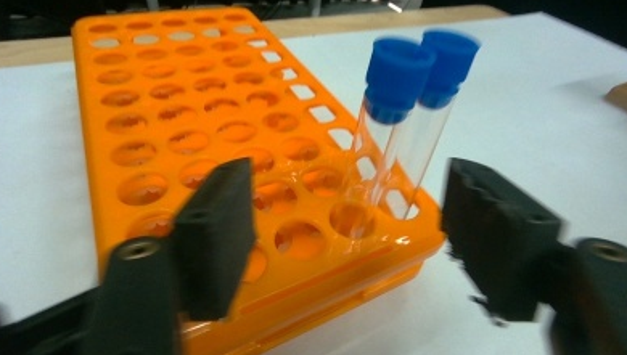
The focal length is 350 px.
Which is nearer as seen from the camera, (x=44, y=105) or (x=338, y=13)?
(x=44, y=105)

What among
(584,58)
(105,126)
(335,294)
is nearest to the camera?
(335,294)

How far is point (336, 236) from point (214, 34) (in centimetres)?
18.7

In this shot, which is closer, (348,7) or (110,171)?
(110,171)

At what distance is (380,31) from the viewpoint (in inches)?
15.89

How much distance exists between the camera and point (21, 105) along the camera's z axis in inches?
9.36

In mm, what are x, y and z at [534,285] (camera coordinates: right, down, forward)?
(45, 22, 71)

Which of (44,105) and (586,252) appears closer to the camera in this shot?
(586,252)

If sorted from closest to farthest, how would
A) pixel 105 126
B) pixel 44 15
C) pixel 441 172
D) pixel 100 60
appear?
pixel 105 126, pixel 100 60, pixel 441 172, pixel 44 15

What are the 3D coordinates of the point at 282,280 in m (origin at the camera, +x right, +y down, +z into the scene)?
(-0.010, 0.033, 0.114)

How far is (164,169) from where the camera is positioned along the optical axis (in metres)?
0.14

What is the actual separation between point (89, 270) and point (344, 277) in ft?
0.39

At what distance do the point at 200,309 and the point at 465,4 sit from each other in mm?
1513

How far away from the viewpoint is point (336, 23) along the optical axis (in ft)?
1.50

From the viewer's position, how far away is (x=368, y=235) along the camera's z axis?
131 millimetres

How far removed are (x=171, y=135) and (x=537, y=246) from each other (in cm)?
14.6

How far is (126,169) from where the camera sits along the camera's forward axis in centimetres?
14.1

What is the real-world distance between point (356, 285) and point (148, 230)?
76 mm

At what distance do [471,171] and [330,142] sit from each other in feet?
0.29

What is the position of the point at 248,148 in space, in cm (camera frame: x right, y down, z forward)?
(-3.0, -1.3, 15.9)

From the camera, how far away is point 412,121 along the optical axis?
11.2cm

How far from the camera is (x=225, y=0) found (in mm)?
1931

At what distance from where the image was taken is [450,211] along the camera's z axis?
9.4 centimetres
